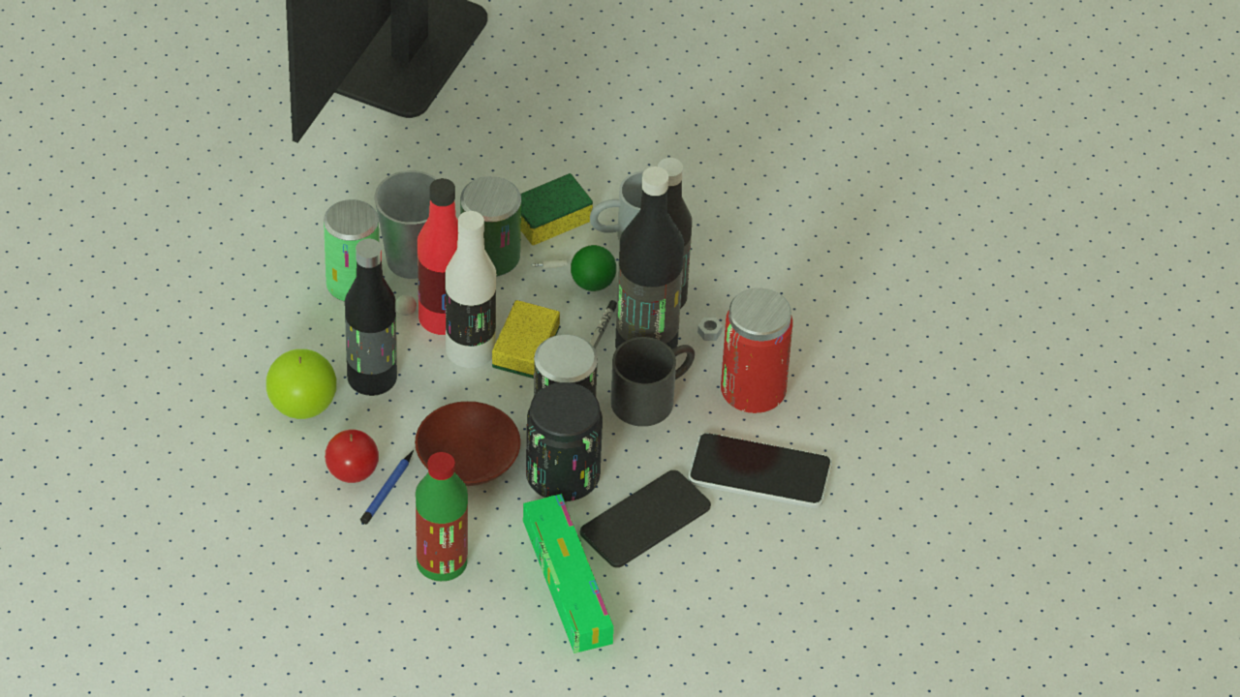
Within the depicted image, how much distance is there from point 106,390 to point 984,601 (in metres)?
1.07

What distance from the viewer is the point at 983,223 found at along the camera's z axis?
5.01 m

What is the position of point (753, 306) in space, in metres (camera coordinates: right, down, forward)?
(0.156, -0.049, 4.719)

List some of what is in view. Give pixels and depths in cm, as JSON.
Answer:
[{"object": "cup", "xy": [403, 218], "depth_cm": 493.5}, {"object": "nut", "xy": [709, 333], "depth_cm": 486.7}]

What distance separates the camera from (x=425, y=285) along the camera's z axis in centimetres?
481.2

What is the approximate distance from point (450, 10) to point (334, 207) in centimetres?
48.2

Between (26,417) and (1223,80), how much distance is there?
1597 mm

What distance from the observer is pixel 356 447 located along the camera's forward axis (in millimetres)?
4680

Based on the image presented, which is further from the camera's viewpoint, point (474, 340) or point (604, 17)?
point (604, 17)

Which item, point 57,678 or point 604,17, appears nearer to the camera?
point 57,678

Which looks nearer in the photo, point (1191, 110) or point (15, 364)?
point (15, 364)

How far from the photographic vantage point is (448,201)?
4.71 meters

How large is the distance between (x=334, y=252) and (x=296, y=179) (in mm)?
226

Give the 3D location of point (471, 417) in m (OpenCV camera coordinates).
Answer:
(-0.176, 0.082, 4.764)

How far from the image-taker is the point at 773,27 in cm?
522.7

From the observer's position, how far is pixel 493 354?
4819 millimetres

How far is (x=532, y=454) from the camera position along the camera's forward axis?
4.67m

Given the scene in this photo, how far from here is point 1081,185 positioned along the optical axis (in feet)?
16.61
